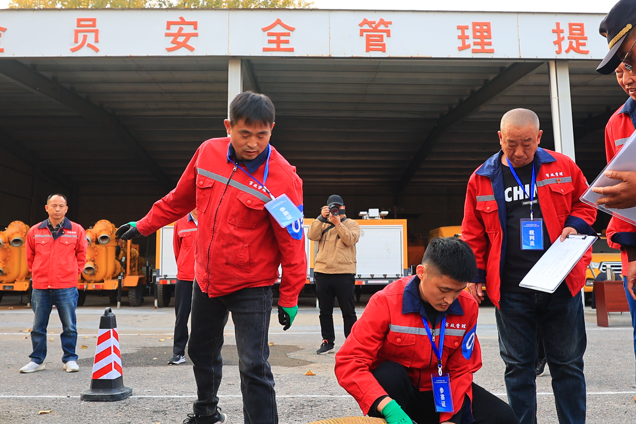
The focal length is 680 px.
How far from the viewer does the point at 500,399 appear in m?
3.35

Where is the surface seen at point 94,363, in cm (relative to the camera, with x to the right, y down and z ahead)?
(-168, 113, 517)

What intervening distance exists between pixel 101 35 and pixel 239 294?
11259 mm

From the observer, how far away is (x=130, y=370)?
626 cm

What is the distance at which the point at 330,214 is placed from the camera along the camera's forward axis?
312 inches

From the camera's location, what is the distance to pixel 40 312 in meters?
6.36

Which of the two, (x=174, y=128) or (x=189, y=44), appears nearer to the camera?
(x=189, y=44)

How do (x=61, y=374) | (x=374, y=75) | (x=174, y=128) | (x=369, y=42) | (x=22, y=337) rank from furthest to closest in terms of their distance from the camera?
1. (x=174, y=128)
2. (x=374, y=75)
3. (x=369, y=42)
4. (x=22, y=337)
5. (x=61, y=374)

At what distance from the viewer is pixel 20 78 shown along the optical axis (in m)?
15.9

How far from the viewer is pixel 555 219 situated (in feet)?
11.4

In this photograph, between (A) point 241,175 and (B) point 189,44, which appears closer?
(A) point 241,175

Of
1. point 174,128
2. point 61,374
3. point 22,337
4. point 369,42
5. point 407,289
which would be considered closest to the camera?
point 407,289

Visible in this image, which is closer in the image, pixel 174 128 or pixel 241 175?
pixel 241 175

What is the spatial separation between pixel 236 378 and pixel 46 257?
7.67 feet

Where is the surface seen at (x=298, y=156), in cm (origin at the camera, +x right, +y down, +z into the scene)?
(-69, -199, 2415)

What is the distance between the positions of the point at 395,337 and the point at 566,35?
1254 centimetres

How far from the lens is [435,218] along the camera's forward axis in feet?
96.5

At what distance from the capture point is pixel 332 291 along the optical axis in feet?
25.8

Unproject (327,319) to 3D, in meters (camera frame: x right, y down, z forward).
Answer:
(0.10, 1.22, 7.83)

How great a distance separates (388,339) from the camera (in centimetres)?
276

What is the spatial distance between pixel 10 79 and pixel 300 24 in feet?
24.4

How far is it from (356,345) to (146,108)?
17.5m

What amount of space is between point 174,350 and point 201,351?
152 inches
